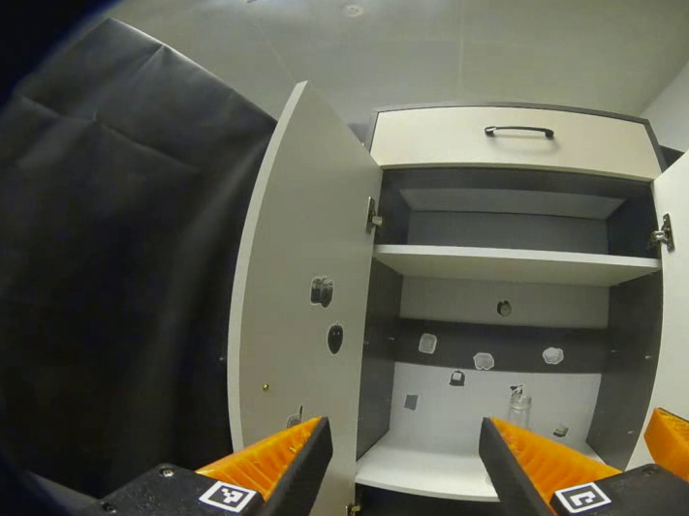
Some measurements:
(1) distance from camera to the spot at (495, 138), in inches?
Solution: 17.0 inches
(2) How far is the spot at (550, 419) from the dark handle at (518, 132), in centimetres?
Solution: 66.5 centimetres
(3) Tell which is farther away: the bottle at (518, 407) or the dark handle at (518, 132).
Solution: The bottle
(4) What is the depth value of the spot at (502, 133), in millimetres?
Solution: 429 millimetres
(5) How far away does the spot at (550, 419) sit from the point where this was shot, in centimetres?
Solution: 46.9 centimetres
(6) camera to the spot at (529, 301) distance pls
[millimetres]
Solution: 572 millimetres
